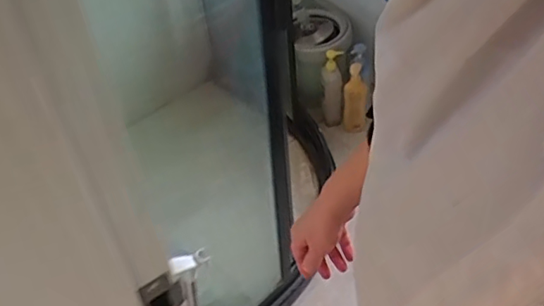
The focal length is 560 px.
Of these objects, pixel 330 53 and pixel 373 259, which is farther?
pixel 330 53

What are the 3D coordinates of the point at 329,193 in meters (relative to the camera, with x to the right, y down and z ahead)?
(0.065, 0.047, 0.645)

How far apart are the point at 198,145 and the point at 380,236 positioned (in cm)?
146.9

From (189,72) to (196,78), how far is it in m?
0.04

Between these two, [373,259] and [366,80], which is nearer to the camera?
[373,259]

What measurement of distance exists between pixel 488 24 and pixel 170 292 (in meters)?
0.30

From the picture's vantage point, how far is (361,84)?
62.82 inches

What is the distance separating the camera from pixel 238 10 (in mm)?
1611

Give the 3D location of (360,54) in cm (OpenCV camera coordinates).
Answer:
(24.6, -27.5, 158.0)

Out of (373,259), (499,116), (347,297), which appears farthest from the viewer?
(347,297)

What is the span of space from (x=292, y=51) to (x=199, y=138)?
422 millimetres

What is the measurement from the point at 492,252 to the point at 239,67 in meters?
1.48

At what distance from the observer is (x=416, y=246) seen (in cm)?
26.1

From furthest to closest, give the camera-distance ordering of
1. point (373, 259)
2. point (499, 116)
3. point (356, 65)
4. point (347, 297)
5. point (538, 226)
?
1. point (356, 65)
2. point (347, 297)
3. point (373, 259)
4. point (499, 116)
5. point (538, 226)

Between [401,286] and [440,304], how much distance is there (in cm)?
2.5

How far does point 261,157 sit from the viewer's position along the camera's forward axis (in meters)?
1.71

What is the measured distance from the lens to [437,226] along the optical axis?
0.26 metres

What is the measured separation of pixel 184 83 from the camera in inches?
70.49

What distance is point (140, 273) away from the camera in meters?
1.59

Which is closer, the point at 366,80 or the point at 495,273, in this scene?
the point at 495,273

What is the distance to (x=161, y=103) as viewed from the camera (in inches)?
69.35

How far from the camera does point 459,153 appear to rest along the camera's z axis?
0.25 meters

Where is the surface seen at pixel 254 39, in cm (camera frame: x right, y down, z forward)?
(-5.3, -33.4, 164.9)
